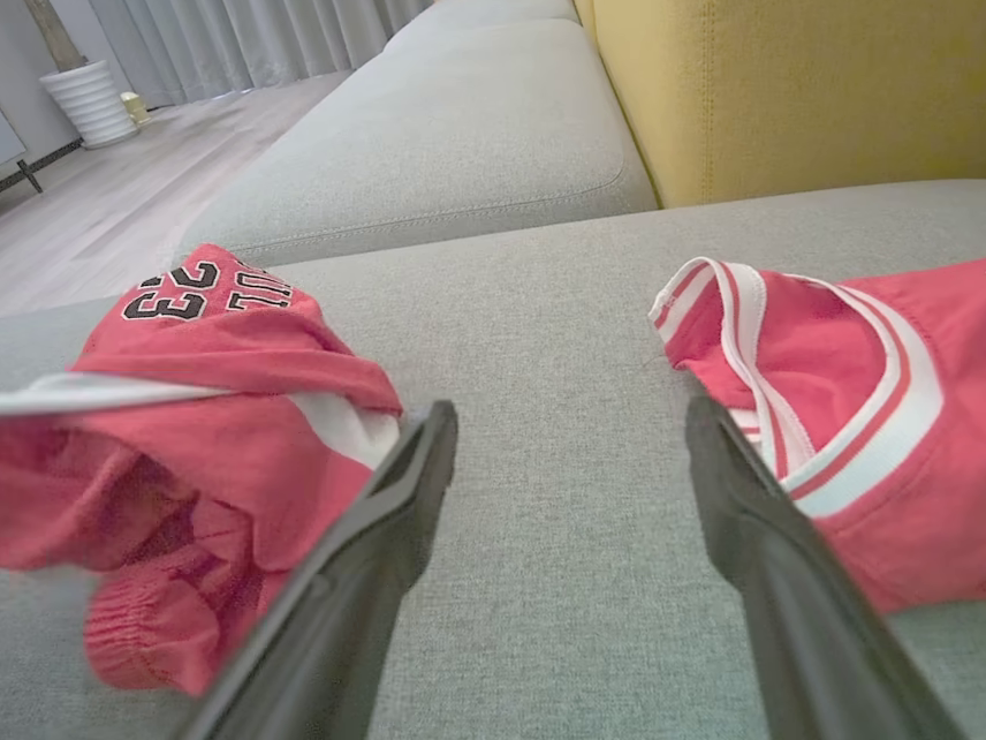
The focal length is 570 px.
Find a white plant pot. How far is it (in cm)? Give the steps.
Location: (83, 90)
Endpoints: (67, 115), (117, 92)
Apparent size = √((117 - 67)² + (115 - 92)²) = 55 px
Physical size ≈ 27.0 cm
Depth = focal length × physical size / apparent size = 570 × 27.0 / 55 = 279.8 cm
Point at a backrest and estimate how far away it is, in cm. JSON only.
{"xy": [816, 35], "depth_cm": 44.6}
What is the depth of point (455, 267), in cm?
39.2
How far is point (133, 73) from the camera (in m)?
3.38
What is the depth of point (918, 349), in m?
0.20
